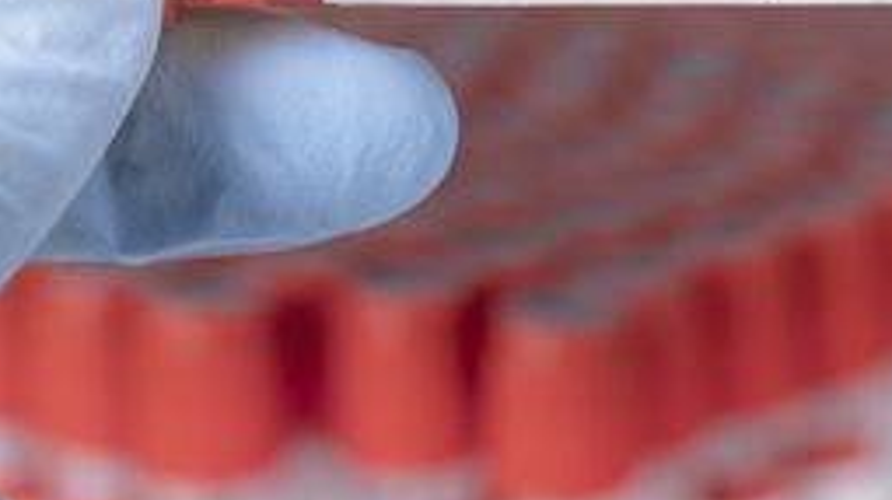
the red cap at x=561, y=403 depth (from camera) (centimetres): 34
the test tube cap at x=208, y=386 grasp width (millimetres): 18
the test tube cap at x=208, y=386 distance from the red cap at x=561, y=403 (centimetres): 3
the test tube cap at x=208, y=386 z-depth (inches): 14
